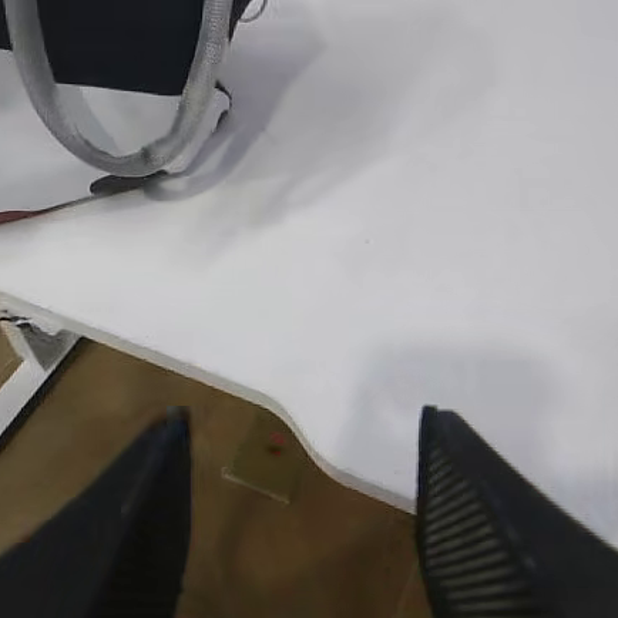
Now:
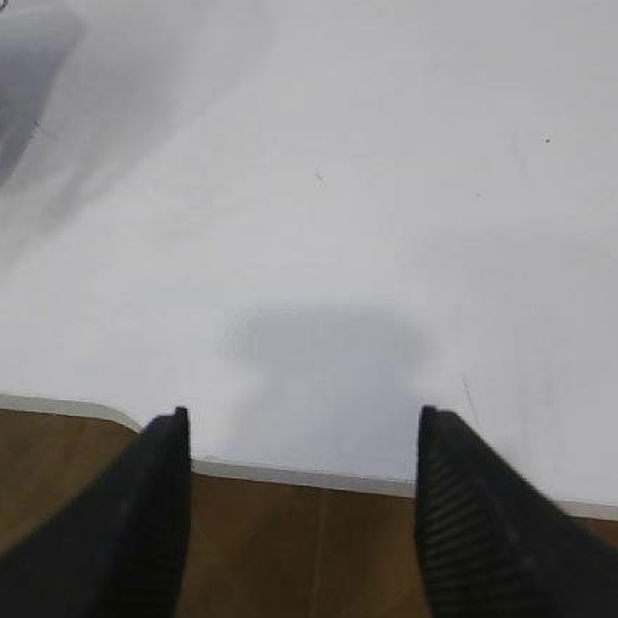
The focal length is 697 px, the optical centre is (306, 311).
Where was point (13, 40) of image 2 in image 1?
[258, 48]
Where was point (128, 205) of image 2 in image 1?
[329, 218]
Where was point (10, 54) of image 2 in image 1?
[254, 60]
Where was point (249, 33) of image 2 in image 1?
[475, 76]
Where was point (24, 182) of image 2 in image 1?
[243, 179]
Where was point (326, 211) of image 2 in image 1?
[514, 263]
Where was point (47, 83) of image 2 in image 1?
[280, 92]
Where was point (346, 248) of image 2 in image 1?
[527, 304]
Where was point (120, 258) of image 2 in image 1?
[311, 265]
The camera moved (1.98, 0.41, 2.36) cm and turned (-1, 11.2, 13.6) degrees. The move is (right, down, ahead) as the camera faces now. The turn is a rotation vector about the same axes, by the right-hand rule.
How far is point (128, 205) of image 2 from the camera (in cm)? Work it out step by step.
In image 1: (329, 218)
Lens distortion: small
Without the rotation = (329, 218) rotated by (1, -11.2, -13.6) degrees = (168, 218)
Disparity in x = 168 - 128 = 40 px
Pixels from centre = 168 - 306 = -138 px
Depth = (focal length * move right - pixels from centre * move ahead) / disparity = (697 * 1.98 - (-138) * 2.36) / 40 = (1380.06 - (-325.68)) / 40 = 1705.74 / 40 = 42.6 cm
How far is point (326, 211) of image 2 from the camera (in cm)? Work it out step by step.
In image 1: (514, 263)
Lens distortion: small
Without the rotation = (514, 263) rotated by (1, -11.2, -13.6) degrees = (356, 223)
Disparity in x = 356 - 326 = 30 px
Pixels from centre = 356 - 306 = 50 px
Depth = (focal length * move right - pixels from centre * move ahead) / disparity = (697 * 1.98 - 50 * 2.36) / 30 = (1380.06 - 118) / 30 = 1262.06 / 30 = 42.1 cm
